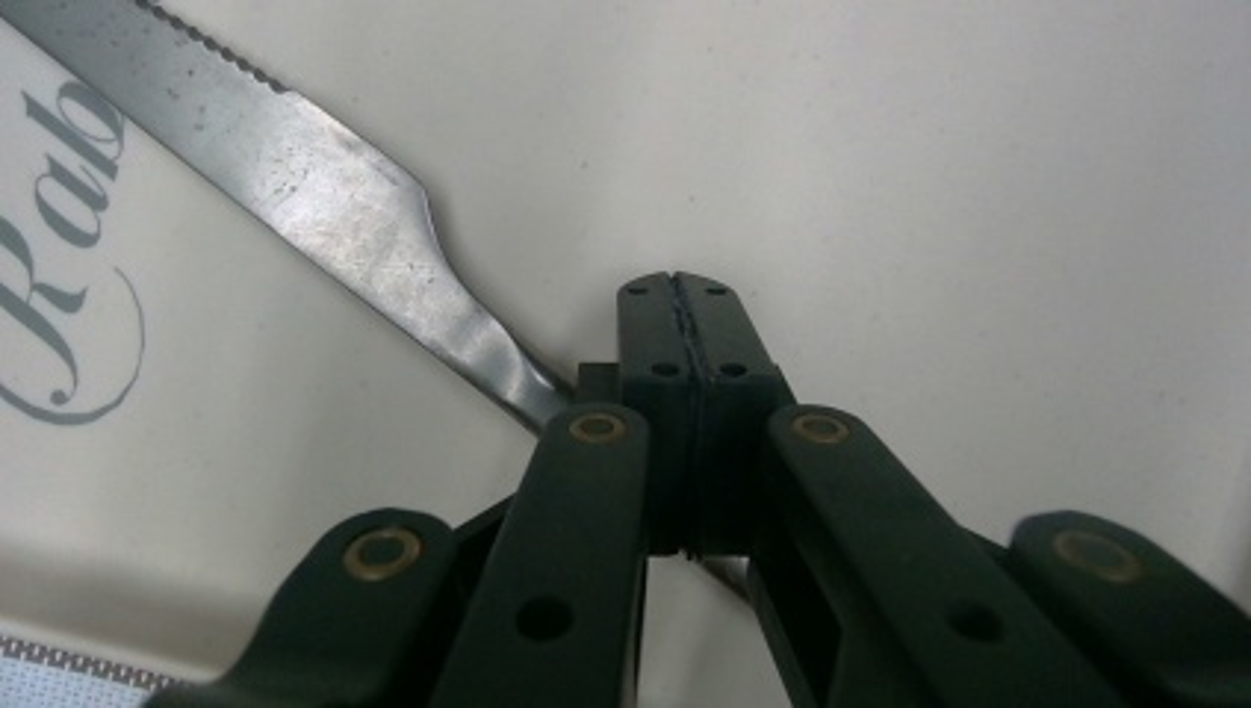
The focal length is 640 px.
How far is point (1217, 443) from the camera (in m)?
0.11
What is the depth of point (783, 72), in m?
0.11
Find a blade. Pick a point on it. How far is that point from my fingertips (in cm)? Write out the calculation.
Where the fingertips would meet: at (683, 391), depth ≈ 11.2 cm
Blade: at (293, 166), depth ≈ 10.4 cm
Forward = object depth − fingertip depth = 10.4 − 11.2 = -0.8 cm
Right of the fingertips ≈ -6.5 cm
Down from the fingertips ≈ -3.7 cm
Distance = √(forward² + right² + down²) = √((-0.8)² + (-6.5)² + (-3.7)²) = 7.5 cm
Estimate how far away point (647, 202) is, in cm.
10.6
